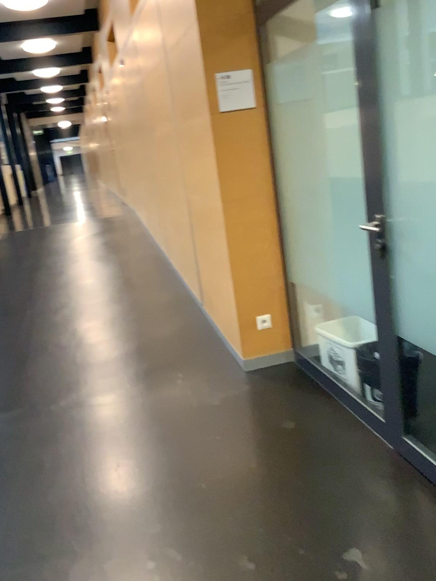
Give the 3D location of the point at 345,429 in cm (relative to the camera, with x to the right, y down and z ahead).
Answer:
(60, 66, 286)

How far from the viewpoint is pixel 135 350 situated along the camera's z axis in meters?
4.25

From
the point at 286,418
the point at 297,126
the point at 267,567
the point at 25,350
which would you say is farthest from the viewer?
the point at 25,350

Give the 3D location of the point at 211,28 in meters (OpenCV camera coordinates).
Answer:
(-0.04, -1.44, 3.26)

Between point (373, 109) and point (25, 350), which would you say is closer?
point (373, 109)

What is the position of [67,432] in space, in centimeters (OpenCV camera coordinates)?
(-80, 76, 318)

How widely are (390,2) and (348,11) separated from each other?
0.29m

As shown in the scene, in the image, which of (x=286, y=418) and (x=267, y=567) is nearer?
(x=267, y=567)

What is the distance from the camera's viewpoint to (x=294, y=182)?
359 cm

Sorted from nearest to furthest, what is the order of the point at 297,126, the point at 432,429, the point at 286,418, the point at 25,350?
the point at 432,429, the point at 286,418, the point at 297,126, the point at 25,350

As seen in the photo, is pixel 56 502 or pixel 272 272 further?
pixel 272 272

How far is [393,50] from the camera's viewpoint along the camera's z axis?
6.84 ft

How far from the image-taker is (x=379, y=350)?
2.56m

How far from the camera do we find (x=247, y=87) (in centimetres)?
335

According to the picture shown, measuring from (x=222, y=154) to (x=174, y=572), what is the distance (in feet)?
7.24

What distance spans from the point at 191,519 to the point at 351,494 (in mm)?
629

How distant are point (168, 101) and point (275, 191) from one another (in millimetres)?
1372

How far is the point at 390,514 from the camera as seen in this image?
2205mm

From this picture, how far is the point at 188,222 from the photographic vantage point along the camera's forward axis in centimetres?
460

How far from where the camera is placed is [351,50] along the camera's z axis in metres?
2.31

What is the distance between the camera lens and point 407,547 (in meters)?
2.03

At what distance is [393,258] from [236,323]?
4.95 feet

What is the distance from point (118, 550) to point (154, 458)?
643 millimetres
